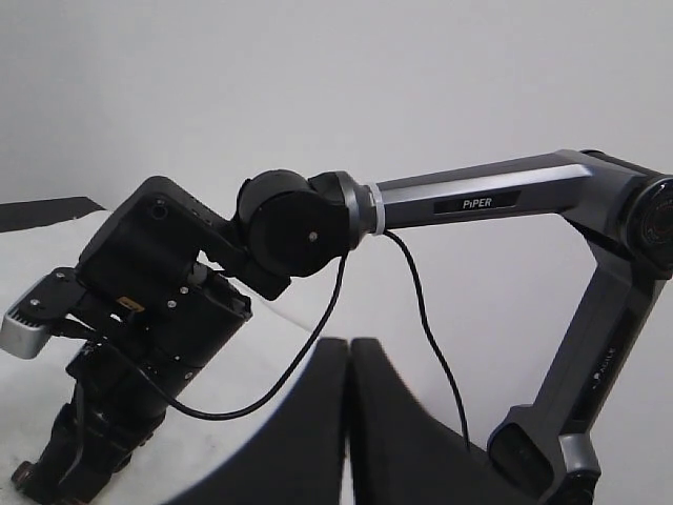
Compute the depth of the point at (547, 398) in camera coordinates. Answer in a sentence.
Along the camera's viewing axis, the point at (547, 398) is 466 mm out.

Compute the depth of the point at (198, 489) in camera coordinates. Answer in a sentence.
Along the camera's viewing axis, the point at (198, 489) is 62 mm out.

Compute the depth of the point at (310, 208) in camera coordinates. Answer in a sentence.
Along the camera's viewing axis, the point at (310, 208) is 331 mm out.

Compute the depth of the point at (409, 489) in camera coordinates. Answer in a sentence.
Along the camera's viewing axis, the point at (409, 489) is 63 mm out.

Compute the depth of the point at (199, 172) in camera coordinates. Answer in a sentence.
Along the camera's viewing axis, the point at (199, 172) is 804 mm out.

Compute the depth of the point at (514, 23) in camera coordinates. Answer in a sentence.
Along the camera's viewing axis, the point at (514, 23) is 628 mm out.

